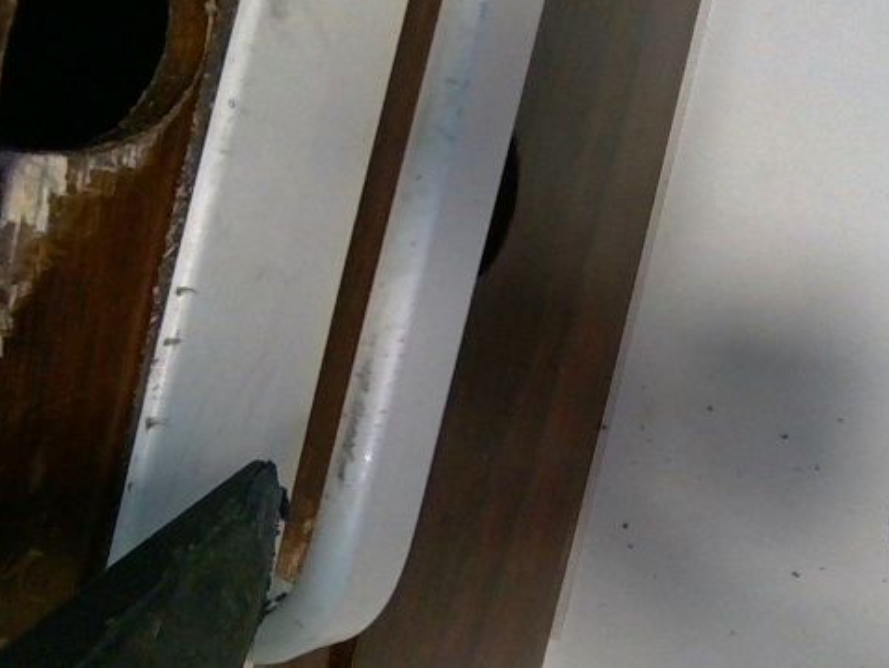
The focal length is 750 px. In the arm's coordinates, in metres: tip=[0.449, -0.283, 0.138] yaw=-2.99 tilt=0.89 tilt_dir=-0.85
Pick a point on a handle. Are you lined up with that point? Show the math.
Handle: at (380, 326)
Spot straight below the gripper: (800, 497)
Offset right in the picture ≈ -0.014 m
Offset up in the picture ≈ 0.018 m
Picture right, in the arm's axes = (cos(yaw), sin(yaw)) = (cos(-2.99), sin(-2.99)) = (-0.989, -0.151)
Picture up, in the arm's axes = (-sin(yaw), cos(yaw)) = (0.151, -0.989)
Move = offset right * picture right + offset up * picture up = -0.014 * (-0.989, -0.151) + 0.018 * (0.151, -0.989) = (0.017, -0.016) m
New position = tip + move = (0.449, -0.283) + (0.017, -0.016) = (0.466, -0.299) m
Distance to move = sqrt(0.017^2 + (-0.016)^2) = 0.023 m
Lined up (within 0.02 m)? 0.023 >= 0.02, so no
